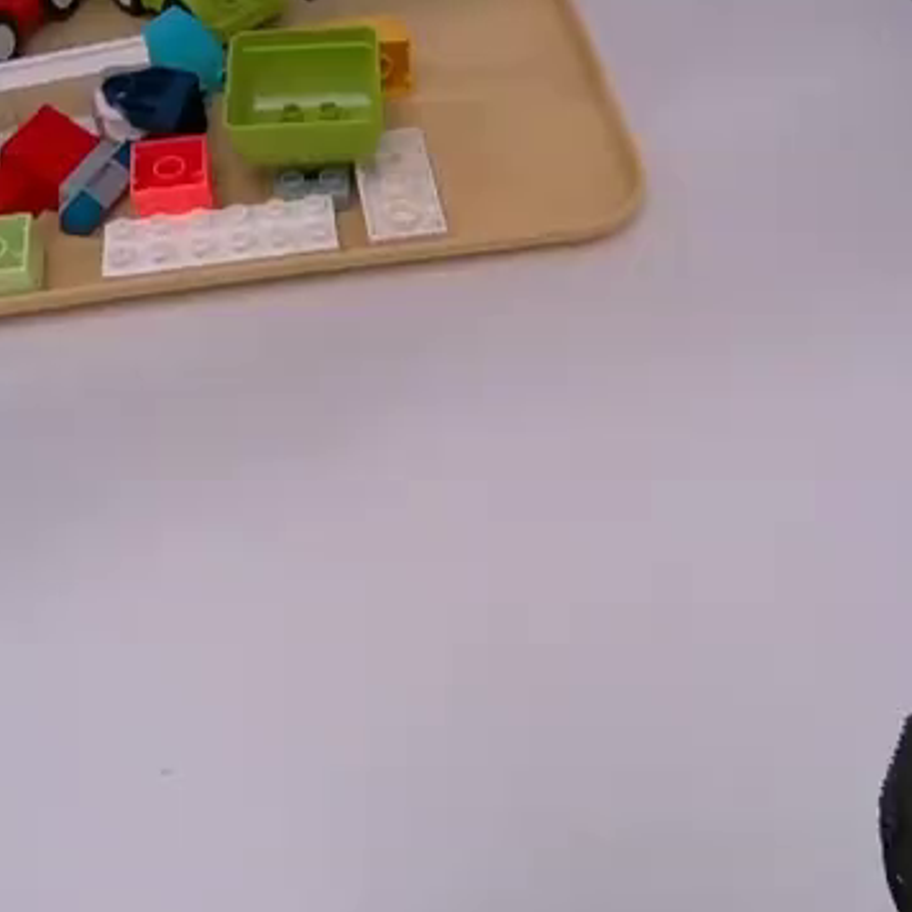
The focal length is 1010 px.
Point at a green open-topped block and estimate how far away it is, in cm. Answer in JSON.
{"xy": [300, 85], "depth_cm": 44.3}
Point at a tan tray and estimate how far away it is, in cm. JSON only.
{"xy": [512, 103], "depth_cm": 47.3}
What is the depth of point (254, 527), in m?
0.350
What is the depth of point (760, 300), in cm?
40.4
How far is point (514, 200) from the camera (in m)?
0.434
